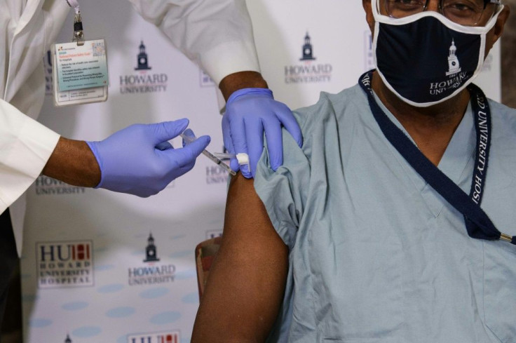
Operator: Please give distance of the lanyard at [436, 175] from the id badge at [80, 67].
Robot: 0.56 m
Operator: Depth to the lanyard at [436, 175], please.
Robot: 1.29 m
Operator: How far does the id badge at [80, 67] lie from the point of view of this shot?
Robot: 1.48 m
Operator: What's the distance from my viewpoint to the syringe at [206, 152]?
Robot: 1.38 m
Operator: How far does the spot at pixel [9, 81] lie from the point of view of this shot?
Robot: 1.47 m
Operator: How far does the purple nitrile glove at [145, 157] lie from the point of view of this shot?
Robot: 1.37 m
